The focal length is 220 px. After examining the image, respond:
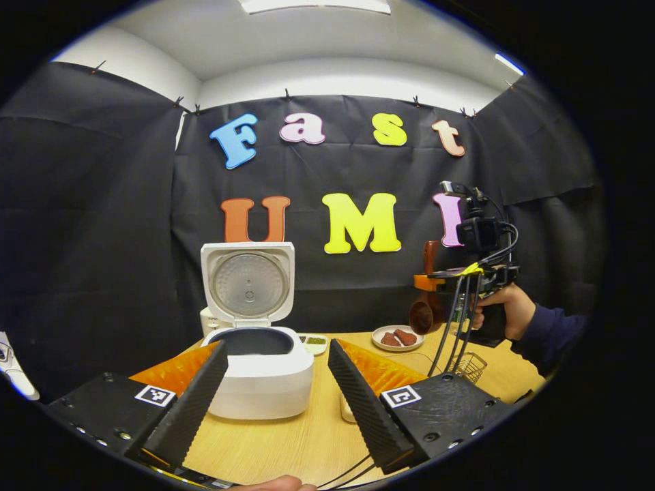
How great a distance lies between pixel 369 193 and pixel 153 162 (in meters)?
1.059

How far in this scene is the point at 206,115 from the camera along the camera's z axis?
955mm

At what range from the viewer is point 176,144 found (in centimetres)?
81.1

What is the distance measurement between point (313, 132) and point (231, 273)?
3.135 ft

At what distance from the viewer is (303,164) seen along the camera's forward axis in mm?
1029

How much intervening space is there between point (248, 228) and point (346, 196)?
0.509 m

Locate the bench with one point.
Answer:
(288,436)

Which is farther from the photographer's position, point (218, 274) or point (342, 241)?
point (342, 241)

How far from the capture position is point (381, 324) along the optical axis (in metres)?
1.044

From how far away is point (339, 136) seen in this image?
106.1 centimetres

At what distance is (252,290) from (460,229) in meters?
0.536

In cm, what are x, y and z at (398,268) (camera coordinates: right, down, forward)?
(36.4, 12.8, 105.7)

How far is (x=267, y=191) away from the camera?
100.0cm

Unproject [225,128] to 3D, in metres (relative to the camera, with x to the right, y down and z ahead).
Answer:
(-0.539, -0.766, 0.968)

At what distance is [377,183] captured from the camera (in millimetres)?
1072

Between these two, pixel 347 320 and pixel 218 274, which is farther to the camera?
pixel 347 320

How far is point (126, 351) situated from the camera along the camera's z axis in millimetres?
474

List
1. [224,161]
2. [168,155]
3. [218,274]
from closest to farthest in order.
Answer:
[218,274] → [168,155] → [224,161]
